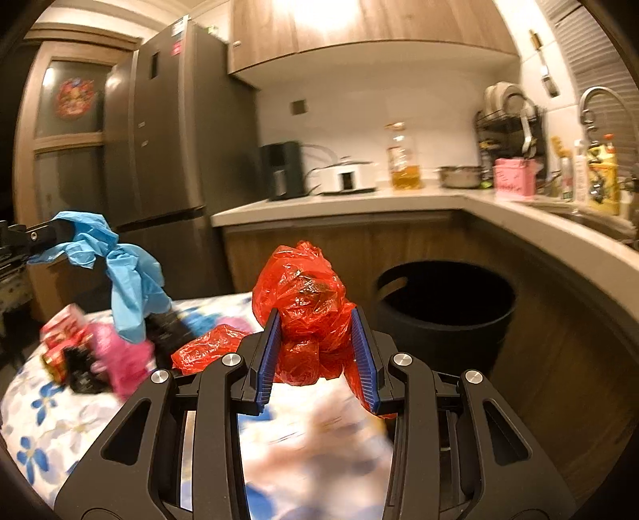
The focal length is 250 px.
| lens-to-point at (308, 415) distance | 8.8 inches |
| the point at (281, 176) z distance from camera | 44.6 inches |
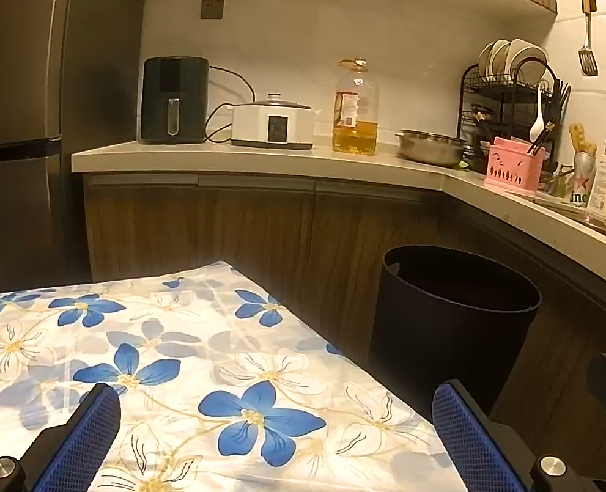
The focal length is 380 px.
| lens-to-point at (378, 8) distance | 51.2 inches |
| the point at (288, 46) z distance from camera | 52.0 inches |
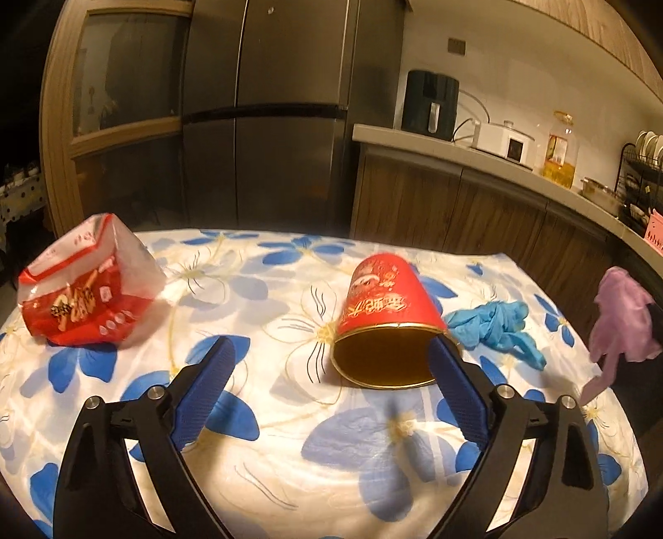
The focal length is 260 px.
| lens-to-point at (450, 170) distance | 25.1 inches |
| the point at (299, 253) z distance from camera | 11.1 inches |
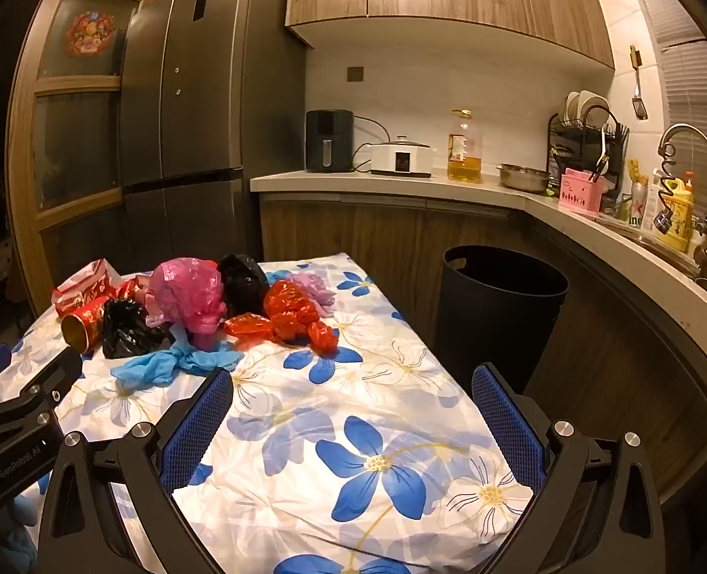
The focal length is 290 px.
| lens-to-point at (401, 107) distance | 49.2 inches |
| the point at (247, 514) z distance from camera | 6.3 inches |
